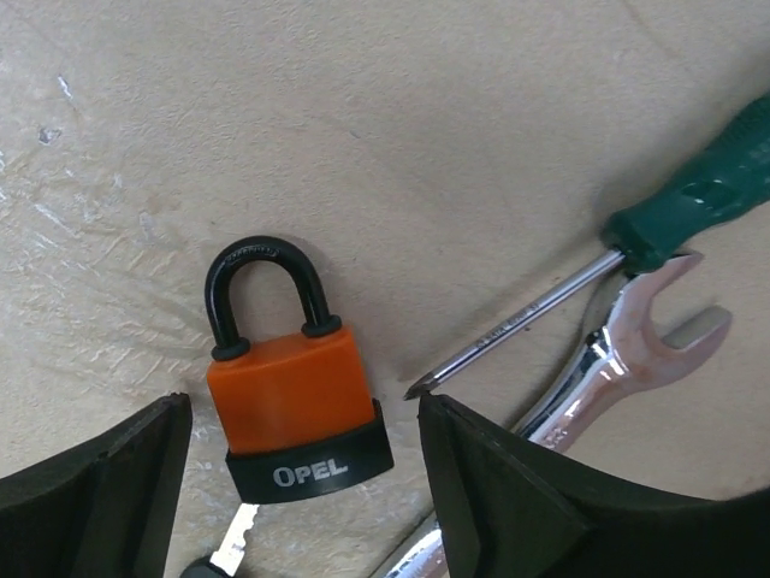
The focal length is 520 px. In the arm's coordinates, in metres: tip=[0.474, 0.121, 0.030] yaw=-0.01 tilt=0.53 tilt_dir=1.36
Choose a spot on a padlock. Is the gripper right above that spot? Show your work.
Padlock: pixel (297, 408)
Where the gripper would land: (306, 388)
Offset right in the picture ~ -0.003 m
Offset up in the picture ~ -0.002 m
Picture right, in the arm's axes = (cos(yaw), sin(yaw)) = (cos(-0.01), sin(-0.01)) = (1.000, -0.010)
Picture up, in the arm's axes = (-sin(yaw), cos(yaw)) = (0.010, 1.000)
Move = offset right * picture right + offset up * picture up = -0.003 * (1.000, -0.010) + (-0.002) * (0.010, 1.000) = (-0.003, -0.002) m
New position = tip + move = (0.474, 0.121) + (-0.003, -0.002) = (0.471, 0.119) m
Distance to move = sqrt((-0.003)**2 + (-0.002)**2) = 0.004 m
Lined up (within 0.02 m)? 0.004 < 0.02, so yes
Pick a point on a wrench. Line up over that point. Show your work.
Wrench: pixel (627, 360)
Where the gripper would land: (306, 388)
Offset right in the picture ~ 0.102 m
Offset up in the picture ~ 0.002 m
Picture right, in the arm's axes = (cos(yaw), sin(yaw)) = (cos(-0.01), sin(-0.01)) = (1.000, -0.010)
Picture up, in the arm's axes = (-sin(yaw), cos(yaw)) = (0.010, 1.000)
Move = offset right * picture right + offset up * picture up = 0.102 * (1.000, -0.010) + 0.002 * (0.010, 1.000) = (0.102, 0.001) m
New position = tip + move = (0.474, 0.121) + (0.102, 0.001) = (0.576, 0.122) m
Distance to move = sqrt(0.102**2 + 0.001**2) = 0.102 m
Already lined up (within 0.02 m)? 0.102 >= 0.02, so no
